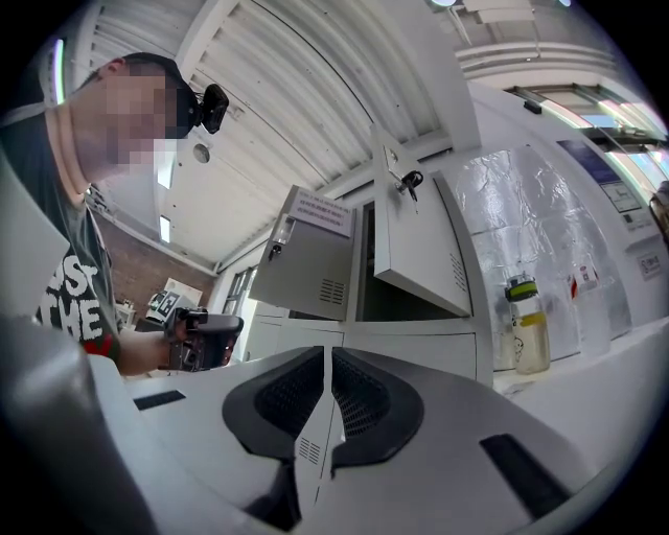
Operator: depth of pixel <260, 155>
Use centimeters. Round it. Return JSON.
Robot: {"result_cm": 138}
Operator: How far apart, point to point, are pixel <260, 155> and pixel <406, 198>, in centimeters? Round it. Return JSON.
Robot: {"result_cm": 181}
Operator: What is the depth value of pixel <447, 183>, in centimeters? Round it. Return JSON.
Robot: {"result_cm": 37}
